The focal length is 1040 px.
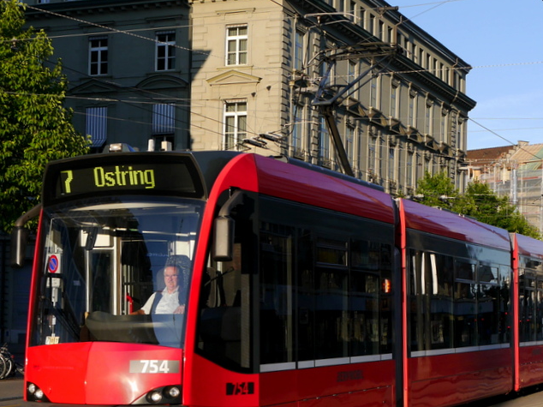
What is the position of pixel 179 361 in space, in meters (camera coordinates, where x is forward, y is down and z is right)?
(8.85, 1.34, -0.79)

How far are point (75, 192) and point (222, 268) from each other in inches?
66.1

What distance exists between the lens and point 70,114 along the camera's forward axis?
82.2ft

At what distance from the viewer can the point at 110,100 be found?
45.9 m

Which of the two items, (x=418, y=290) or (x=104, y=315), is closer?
(x=104, y=315)

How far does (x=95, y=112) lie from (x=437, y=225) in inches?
1328

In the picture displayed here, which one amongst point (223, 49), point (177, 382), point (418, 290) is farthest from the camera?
point (223, 49)

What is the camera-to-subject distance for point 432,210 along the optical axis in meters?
15.3

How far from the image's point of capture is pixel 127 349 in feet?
29.3

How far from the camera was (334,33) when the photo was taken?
47.5 m

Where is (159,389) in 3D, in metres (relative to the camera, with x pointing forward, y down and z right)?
(8.80, 1.58, -0.95)

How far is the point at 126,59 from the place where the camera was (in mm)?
46261

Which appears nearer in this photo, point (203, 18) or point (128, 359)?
point (128, 359)

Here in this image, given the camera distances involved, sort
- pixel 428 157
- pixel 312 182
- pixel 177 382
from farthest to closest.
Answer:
pixel 428 157 > pixel 312 182 > pixel 177 382

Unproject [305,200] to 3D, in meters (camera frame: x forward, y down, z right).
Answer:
(10.76, -0.02, 0.35)

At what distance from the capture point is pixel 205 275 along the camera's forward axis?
9.05 metres

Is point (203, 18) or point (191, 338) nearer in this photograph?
point (191, 338)

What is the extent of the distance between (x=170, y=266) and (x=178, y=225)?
0.39m

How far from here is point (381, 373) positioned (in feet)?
41.2

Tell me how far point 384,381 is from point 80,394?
4.75m

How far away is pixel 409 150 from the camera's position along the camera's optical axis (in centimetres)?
5689

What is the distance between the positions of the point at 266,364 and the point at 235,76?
3452 cm

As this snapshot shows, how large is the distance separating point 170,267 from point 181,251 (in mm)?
182
